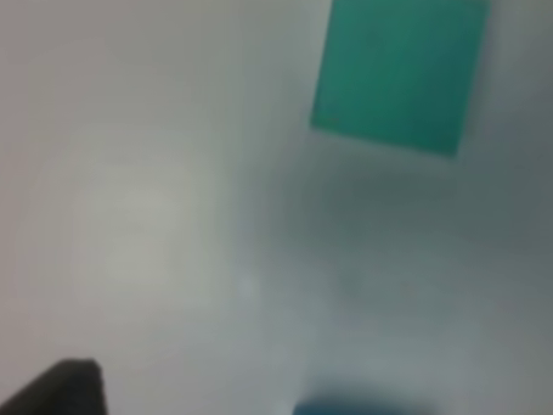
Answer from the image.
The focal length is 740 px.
Is the teal-green cube at (405,35) left or right of the gripper, and by how much (millimeters)? Roughly is fine. Number only. Positive means right. Answer: 19
How much approach distance remains between the fingertips and the teal-green cube at (405,35) (millimeters)? Roughly is fine. Number only. Answer: 108
